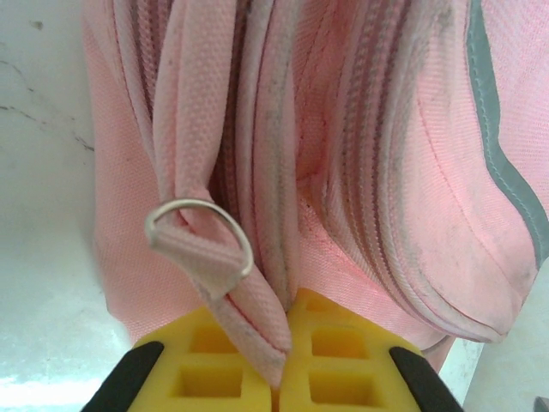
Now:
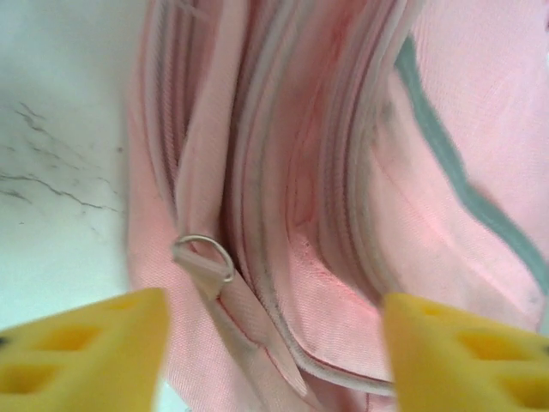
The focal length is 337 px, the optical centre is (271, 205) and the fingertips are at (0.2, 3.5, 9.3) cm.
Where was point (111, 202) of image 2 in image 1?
[26, 105]
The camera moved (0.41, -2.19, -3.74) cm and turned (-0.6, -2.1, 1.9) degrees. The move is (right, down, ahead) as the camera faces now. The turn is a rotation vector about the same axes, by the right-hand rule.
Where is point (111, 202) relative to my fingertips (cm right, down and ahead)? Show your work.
Same point in image 1: (26, 105)
Lens distortion: small
With the camera's turn undone = (26, 105) rotated by (0.6, 2.1, -1.9) degrees = (41, 112)
Parallax in y = 112 − 202 = -90 px
Pixels from centre = 112 − 205 = -93 px
Depth = (focal length × move down − pixels from centre × move ahead) ÷ parallax = (337 × (-2.19) − (-93) × (-3.74)) ÷ (-90) = (-738.03 − 347.82) ÷ (-90) = -1085.85 ÷ (-90) = 12.1 cm
Right of the camera = (x − centre x) × depth ÷ focal length = (111 − 271) × 12.1 ÷ 337 = -5.7 cm
Down from the camera = (y − centre y) × depth ÷ focal length = (202 − 205) × 12.1 ÷ 337 = -0.1 cm
Offset = (right, down, depth) − fingertips = (-5.7, -0.1, 12.1) − (0.2, 3.5, 9.3) = (-5.9, -3.6, 2.8) cm
Is that point where the fingertips would close? no
